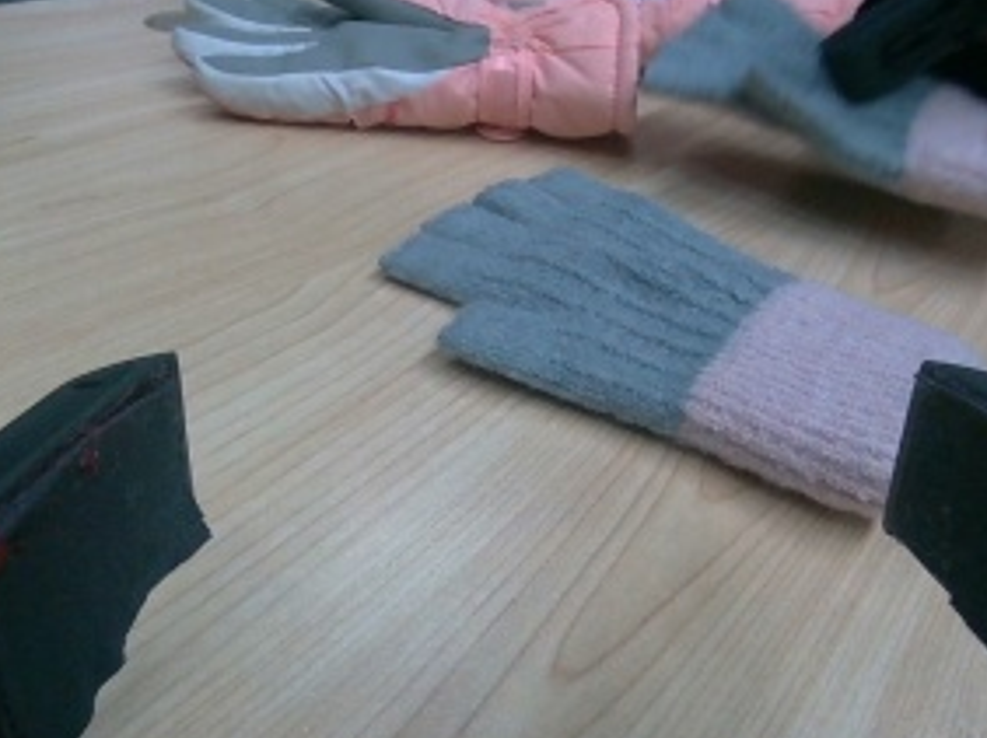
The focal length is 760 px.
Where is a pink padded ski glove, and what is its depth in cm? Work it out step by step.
Pixel: (414, 57)
Edges: (180, 26), (637, 57)
Apparent size = sqrt((637 - 180)^2 + (57 - 26)^2) = 458 px
True size ≈ 20.2 cm
Depth = focal length * true size / apparent size = 760 * 20.2 / 458 = 33.5 cm
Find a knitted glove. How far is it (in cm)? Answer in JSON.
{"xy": [929, 145], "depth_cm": 25.6}
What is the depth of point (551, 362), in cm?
19.2
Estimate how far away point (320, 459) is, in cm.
17.4
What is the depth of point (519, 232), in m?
0.243
